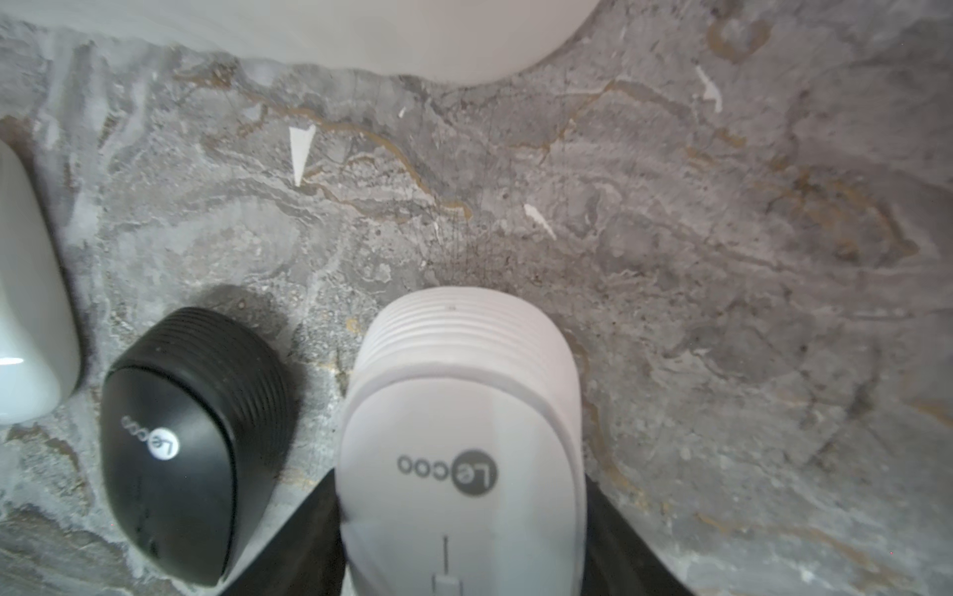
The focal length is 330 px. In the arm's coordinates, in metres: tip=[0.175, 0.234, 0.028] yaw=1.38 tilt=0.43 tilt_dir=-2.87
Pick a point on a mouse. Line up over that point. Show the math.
Mouse: at (196, 414)
Where the gripper would land: (470, 449)
Gap right in the picture ≈ -0.076 m
Gap up in the picture ≈ 0.017 m
Picture right, in the arm's axes = (cos(yaw), sin(yaw)) = (cos(1.38), sin(1.38)) = (0.190, 0.982)
Picture up, in the arm's axes = (-sin(yaw), cos(yaw)) = (-0.982, 0.190)
Move = gap right × picture right + gap up × picture up = -0.076 × (0.190, 0.982) + 0.017 × (-0.982, 0.190) = (-0.031, -0.071) m
Goal = tip + move = (0.175, 0.234) + (-0.031, -0.071) = (0.144, 0.163) m
Length of the move = √((-0.031)² + (-0.071)²) = 0.077 m
Lined up before the move (within 0.02 m)? 0.077 ≥ 0.02, so no
